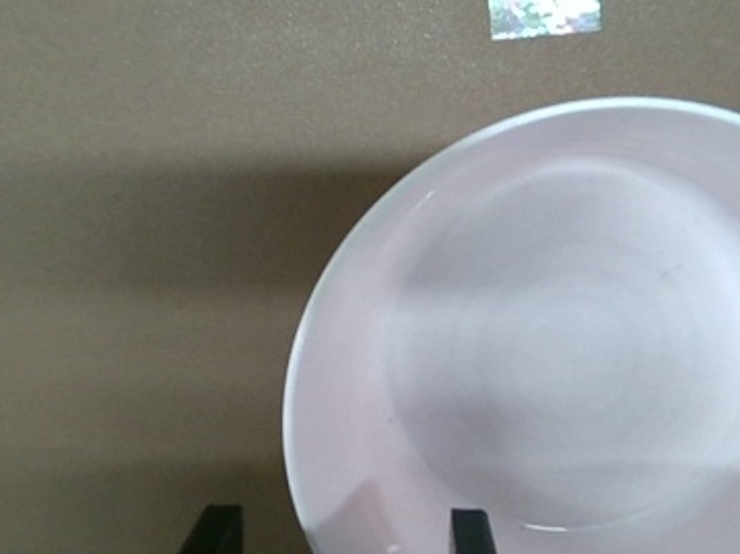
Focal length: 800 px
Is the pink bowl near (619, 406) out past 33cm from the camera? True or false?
False.

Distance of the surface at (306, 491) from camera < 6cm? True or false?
False.

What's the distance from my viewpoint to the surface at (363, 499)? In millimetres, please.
174

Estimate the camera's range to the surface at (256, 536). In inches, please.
8

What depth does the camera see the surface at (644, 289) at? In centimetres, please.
18

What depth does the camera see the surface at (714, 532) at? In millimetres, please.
178

